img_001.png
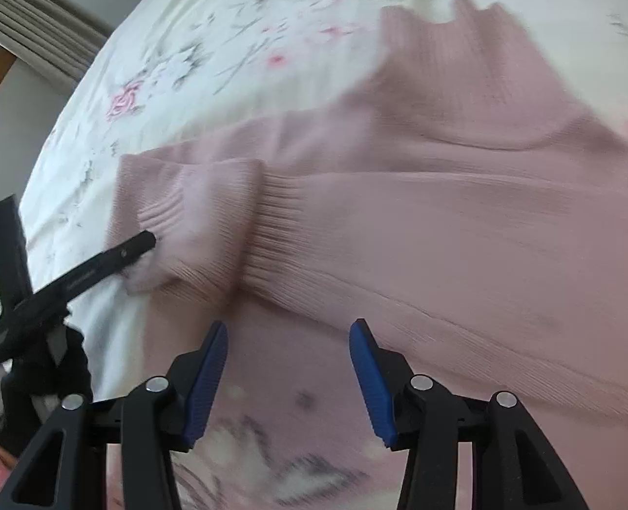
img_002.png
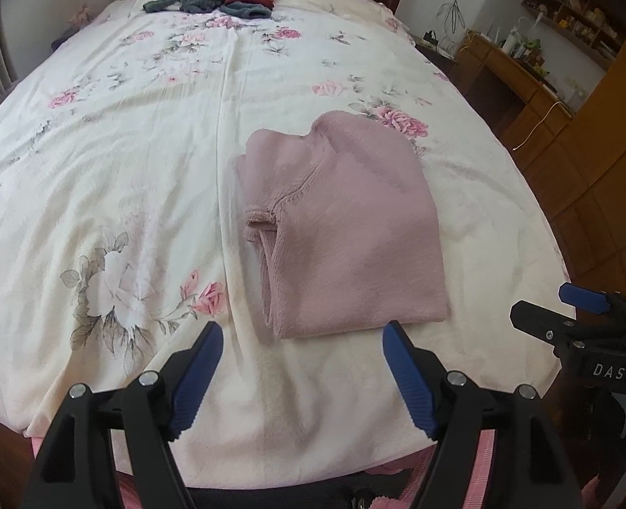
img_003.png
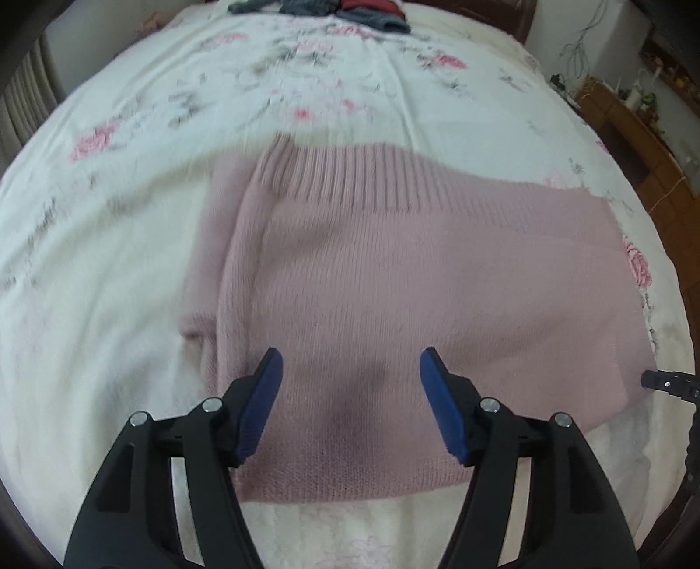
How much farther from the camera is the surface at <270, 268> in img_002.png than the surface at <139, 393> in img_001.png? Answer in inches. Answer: 7.3 inches
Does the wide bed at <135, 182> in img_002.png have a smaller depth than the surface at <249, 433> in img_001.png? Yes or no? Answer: no
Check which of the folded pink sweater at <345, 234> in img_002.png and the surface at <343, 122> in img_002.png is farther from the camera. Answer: the surface at <343, 122> in img_002.png
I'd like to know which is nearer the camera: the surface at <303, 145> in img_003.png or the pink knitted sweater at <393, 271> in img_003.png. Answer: the pink knitted sweater at <393, 271> in img_003.png
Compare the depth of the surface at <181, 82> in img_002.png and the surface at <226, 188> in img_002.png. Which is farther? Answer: the surface at <181, 82> in img_002.png
